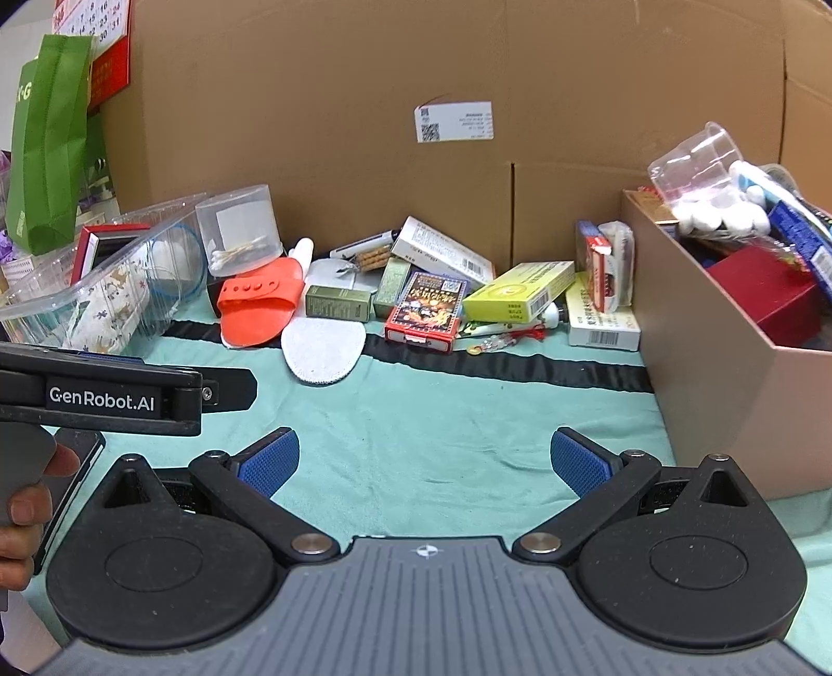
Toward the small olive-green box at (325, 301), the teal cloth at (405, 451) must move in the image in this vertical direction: up.
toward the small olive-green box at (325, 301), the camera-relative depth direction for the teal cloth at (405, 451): farther
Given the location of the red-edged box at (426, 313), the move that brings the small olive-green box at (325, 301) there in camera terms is 9.5 cm right, 1.2 cm down and 1.3 cm back.
